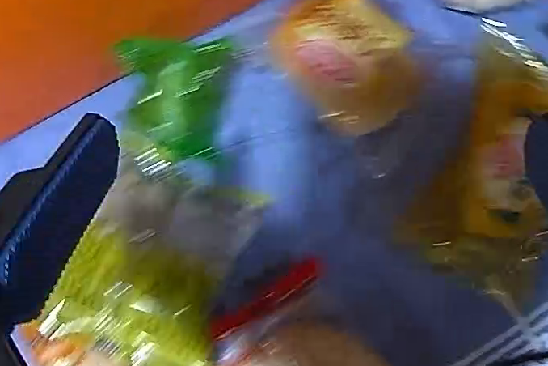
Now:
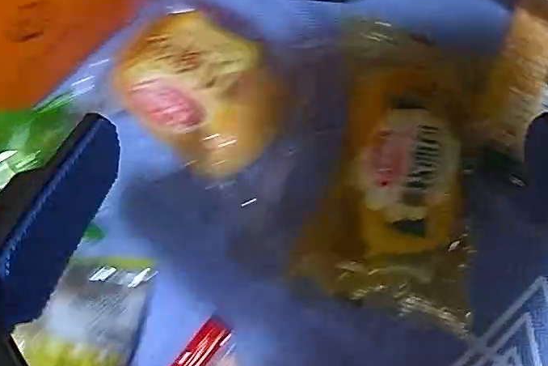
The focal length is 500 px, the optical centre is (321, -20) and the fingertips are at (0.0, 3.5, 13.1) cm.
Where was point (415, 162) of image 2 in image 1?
[523, 163]
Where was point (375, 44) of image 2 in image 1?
[506, 57]
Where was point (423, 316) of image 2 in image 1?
[490, 292]
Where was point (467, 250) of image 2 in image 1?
[542, 245]
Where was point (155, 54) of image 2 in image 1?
[320, 20]
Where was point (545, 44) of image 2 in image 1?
out of view
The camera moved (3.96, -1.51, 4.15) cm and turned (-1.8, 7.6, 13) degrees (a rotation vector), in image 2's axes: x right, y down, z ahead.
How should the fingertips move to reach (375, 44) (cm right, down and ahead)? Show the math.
Same point in image 1: (506, 57)
Lens distortion: too large to triangulate
Estimated depth ~ 20.4 cm
Right of the camera = (x - centre x) * depth / focal length = (375 - 321) * 20.4 / 500 = 2.2 cm
Down from the camera = (y - centre y) * depth / focal length = (44 - (-20)) * 20.4 / 500 = 2.6 cm
From the fingertips = (right, down, depth) - fingertips = (2.2, 2.6, 20.4) - (0.0, 3.5, 13.1) = (2.2, -0.9, 7.3) cm
Between the fingers? no
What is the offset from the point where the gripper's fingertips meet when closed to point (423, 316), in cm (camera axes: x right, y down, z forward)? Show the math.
Same point in image 1: (490, 292)
Lens distortion: too large to triangulate
Estimated depth ~ 15.5 cm
Right of the camera ~ 3.9 cm
Down from the camera ~ 12.7 cm
From the fingertips = (right, down, depth) - fingertips = (3.9, 12.7, 15.5) - (0.0, 3.5, 13.1) = (3.9, 9.2, 2.4) cm
Between the fingers? no
